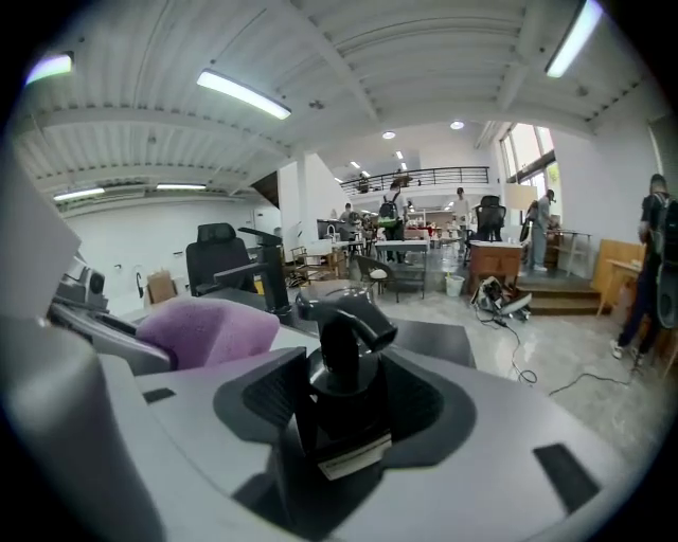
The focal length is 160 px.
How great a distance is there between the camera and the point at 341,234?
3.424 meters

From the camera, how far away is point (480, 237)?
6.275 feet

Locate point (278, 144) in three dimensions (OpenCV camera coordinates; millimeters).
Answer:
(-1284, -2545, 2578)

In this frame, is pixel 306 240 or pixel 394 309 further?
pixel 306 240

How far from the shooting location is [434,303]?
1.881 m

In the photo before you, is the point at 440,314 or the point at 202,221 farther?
the point at 202,221

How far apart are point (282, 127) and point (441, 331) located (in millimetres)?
3418

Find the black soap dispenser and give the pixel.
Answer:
(342, 394)

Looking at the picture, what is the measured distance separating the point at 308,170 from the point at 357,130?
1201 mm

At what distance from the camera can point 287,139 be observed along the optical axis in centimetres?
249.5

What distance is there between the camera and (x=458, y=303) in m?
1.770

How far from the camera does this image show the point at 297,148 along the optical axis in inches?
106.57

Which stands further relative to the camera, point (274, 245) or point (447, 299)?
point (447, 299)

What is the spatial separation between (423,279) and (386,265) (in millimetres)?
797

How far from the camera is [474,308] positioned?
61.80 inches

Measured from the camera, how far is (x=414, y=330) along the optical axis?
0.813ft

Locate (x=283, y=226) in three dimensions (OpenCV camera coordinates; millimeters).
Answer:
(-1406, -1092, 3613)

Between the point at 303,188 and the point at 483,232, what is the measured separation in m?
3.158

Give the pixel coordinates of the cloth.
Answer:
(204, 330)
